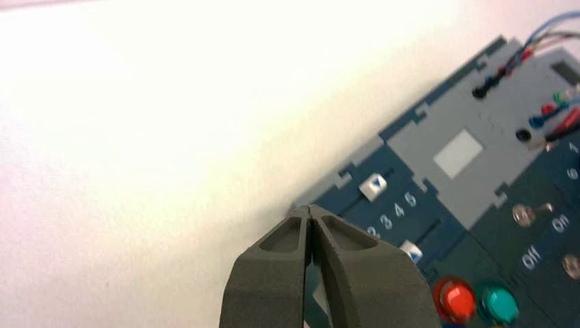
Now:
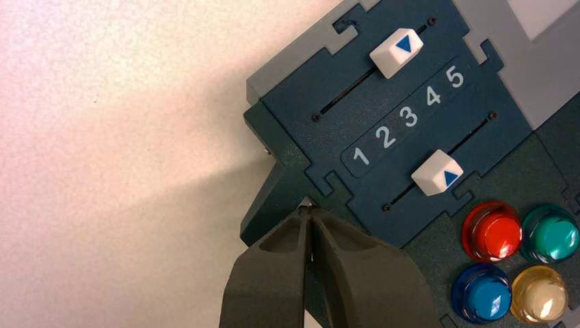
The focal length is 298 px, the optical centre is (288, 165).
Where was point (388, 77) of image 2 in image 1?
[370, 200]
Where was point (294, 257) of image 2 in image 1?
on the gripper
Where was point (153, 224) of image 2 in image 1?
[211, 309]
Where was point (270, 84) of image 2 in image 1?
[305, 203]
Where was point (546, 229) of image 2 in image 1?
[491, 297]
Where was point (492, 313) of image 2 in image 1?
out of view
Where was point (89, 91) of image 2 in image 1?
[183, 210]
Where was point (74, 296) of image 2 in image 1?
out of view
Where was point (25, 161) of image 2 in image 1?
[133, 257]
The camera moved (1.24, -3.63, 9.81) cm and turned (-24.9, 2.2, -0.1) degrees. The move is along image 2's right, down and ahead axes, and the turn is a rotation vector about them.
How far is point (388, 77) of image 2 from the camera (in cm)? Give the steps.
Match in image 1: (370, 200)
Lens distortion: small
With the camera's turn undone = (370, 200) rotated by (24.9, -2.2, 0.1) degrees = (361, 67)
Parallax in x = 361 − 388 = -27 px
Pixels from centre = 361 − 288 = 73 px
Depth = (focal length × move right − pixels from centre × move ahead) ÷ parallax = (298 × 1.24 − 73 × 9.81) ÷ (-27) = (369.52 − 716.13) ÷ (-27) = -346.61 ÷ (-27) = 12.8 cm
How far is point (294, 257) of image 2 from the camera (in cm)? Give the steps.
Match in image 1: it moves with the camera, so can't triangulate
Estimated depth ≈ 8.5 cm
